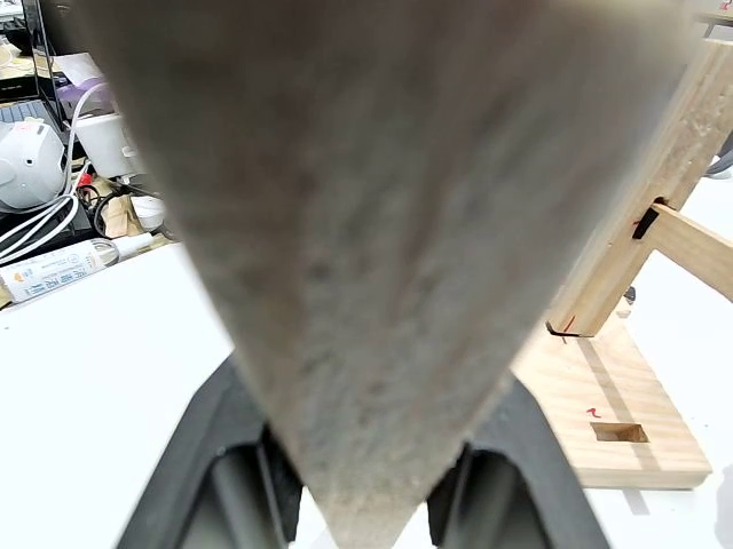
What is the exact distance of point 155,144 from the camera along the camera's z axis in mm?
34

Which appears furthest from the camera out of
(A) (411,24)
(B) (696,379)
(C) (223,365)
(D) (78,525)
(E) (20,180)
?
(E) (20,180)

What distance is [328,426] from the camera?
5.5cm

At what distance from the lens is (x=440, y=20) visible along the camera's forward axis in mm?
30

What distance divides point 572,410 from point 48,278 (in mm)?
488

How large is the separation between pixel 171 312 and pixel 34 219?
0.773 ft

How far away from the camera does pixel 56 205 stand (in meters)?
0.422

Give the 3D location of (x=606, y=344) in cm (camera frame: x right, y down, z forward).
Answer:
(20.9, 5.3, 30.0)

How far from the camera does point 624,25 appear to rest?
0.098 ft

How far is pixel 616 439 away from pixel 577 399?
1.40 inches

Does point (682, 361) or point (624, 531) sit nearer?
point (624, 531)

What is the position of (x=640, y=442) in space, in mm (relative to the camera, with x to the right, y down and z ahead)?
(193, 111, 242)

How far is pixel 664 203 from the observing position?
0.766ft

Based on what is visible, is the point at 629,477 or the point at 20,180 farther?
the point at 20,180

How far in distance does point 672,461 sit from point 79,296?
0.521 metres

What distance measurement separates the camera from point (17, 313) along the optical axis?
33.5 cm

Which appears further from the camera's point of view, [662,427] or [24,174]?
[24,174]

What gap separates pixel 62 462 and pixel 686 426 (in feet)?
1.450

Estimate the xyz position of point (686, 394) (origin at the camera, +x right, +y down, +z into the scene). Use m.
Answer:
(0.268, 0.092, 0.288)

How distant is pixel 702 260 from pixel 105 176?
0.649m

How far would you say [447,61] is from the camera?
0.031 metres

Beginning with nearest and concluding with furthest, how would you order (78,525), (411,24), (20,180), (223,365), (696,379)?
(411,24)
(223,365)
(78,525)
(696,379)
(20,180)

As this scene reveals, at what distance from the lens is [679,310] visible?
0.358 m
